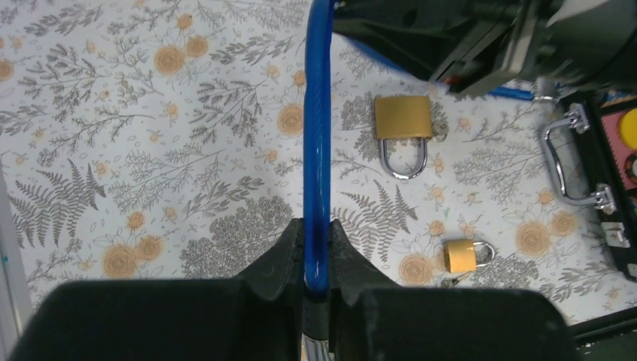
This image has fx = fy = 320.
**In the real world, how wide is the small brass padlock @ (x=458, y=248)? A rough figure will do.**
4 cm

